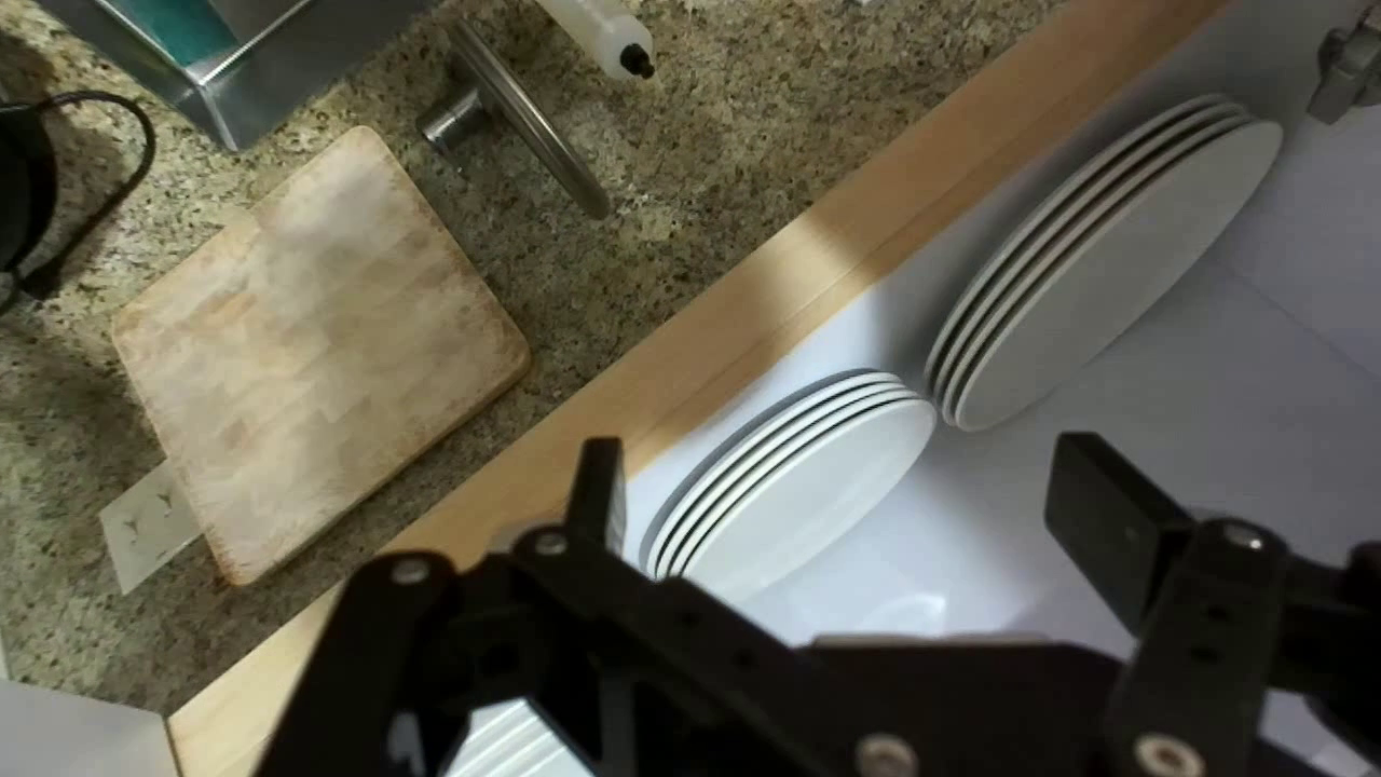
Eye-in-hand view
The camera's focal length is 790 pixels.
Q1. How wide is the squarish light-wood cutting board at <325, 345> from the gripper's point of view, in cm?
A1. approx. 36.1 cm

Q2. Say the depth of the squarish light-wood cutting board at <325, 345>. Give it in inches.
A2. approx. 31.7 in

